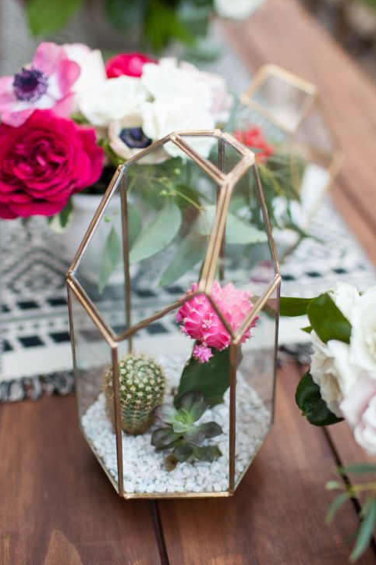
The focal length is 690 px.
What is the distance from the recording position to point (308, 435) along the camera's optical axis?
72cm

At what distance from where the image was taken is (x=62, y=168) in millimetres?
689

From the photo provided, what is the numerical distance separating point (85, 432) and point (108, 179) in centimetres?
30

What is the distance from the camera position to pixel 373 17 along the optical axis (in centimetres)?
279

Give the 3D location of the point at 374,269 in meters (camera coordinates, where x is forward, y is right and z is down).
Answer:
(0.93, 0.25, -0.02)

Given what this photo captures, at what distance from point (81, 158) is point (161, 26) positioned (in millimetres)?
501

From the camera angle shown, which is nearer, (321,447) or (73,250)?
(321,447)

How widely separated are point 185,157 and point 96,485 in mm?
319

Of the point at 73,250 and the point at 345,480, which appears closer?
the point at 345,480

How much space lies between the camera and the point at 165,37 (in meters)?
1.13

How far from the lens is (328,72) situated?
54.6 inches

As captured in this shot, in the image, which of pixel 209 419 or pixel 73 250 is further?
pixel 73 250

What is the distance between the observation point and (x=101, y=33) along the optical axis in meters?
1.22

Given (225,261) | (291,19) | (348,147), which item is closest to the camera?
(225,261)

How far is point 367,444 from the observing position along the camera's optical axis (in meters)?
0.46

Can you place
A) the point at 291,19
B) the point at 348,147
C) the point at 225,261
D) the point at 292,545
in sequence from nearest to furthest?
the point at 292,545 < the point at 225,261 < the point at 348,147 < the point at 291,19

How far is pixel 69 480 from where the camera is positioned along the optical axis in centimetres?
66

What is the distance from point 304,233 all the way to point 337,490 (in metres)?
0.32

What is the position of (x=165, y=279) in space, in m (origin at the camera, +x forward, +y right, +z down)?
(0.71, -0.02, 0.00)

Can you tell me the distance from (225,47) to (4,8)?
0.57 meters

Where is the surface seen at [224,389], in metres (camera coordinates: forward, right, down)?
(0.62, 0.03, 0.10)

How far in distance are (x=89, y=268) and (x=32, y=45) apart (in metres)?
0.88

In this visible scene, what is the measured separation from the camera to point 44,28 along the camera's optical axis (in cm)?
103
